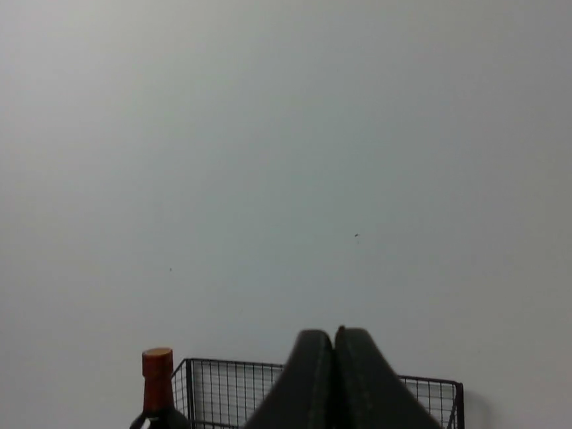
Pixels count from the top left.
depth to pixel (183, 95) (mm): 648
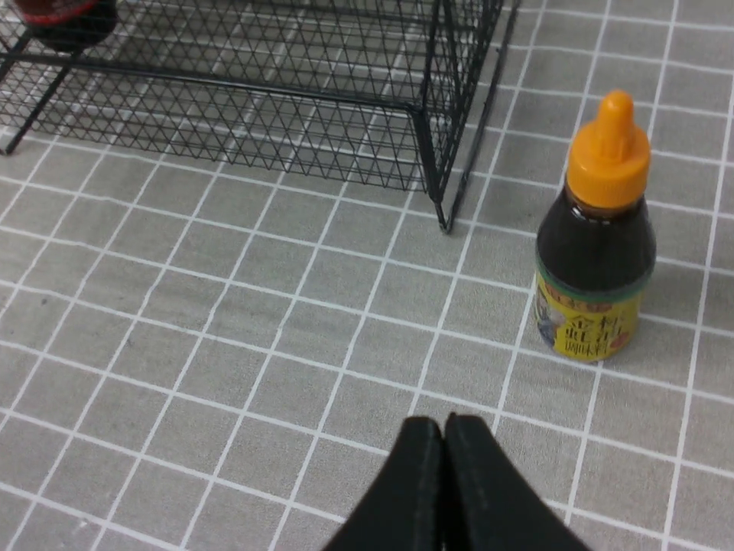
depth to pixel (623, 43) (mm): 515
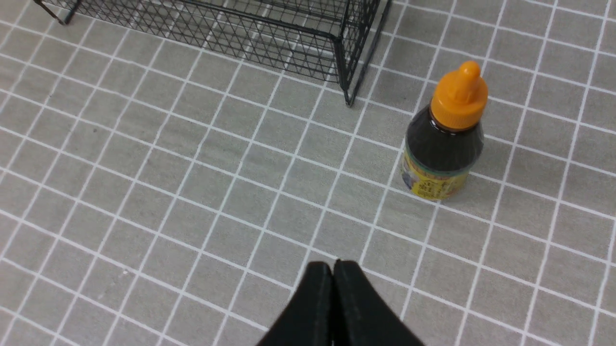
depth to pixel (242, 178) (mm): 441
